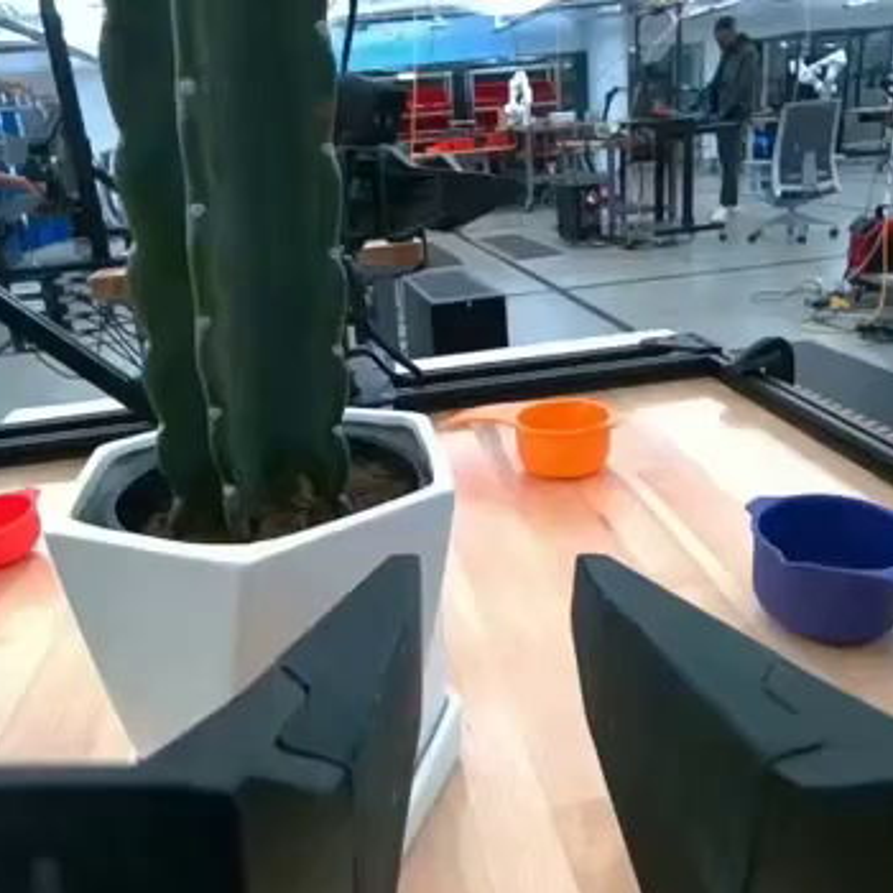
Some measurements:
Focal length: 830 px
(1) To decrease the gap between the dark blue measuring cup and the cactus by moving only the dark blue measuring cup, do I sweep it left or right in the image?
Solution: left
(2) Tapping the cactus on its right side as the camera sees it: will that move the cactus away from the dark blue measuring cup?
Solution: yes
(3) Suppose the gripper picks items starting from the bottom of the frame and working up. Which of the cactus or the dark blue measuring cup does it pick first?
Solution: the dark blue measuring cup
